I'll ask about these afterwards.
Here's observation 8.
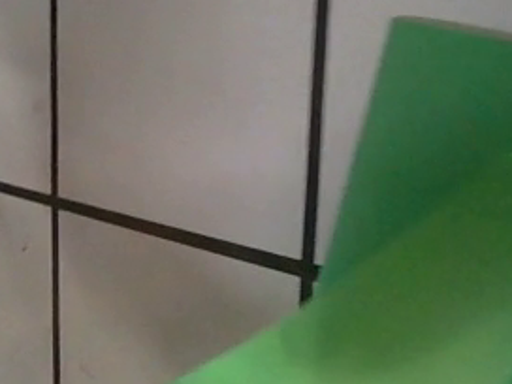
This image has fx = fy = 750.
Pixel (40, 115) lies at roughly 234 millimeters from the camera.
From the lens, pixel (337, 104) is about 158 millimeters away.
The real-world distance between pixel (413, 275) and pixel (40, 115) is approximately 137 millimeters.
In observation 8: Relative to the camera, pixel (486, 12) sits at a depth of 134 millimeters.
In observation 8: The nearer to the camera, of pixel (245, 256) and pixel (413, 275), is pixel (413, 275).
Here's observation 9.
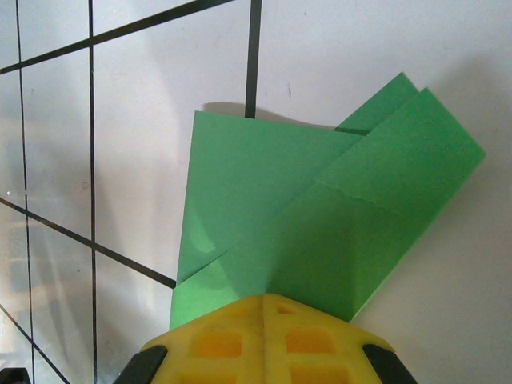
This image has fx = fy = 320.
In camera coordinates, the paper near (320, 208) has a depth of 79 millimeters.
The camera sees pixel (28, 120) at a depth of 206 millimeters.
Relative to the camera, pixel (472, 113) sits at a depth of 61 millimeters.
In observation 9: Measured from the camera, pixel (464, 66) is 61 millimeters away.
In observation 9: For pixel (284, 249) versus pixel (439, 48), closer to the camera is pixel (439, 48).
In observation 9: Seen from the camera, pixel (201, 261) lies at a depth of 109 millimeters.
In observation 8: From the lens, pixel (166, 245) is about 200 millimeters away.
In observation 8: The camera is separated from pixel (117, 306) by 217 millimeters.
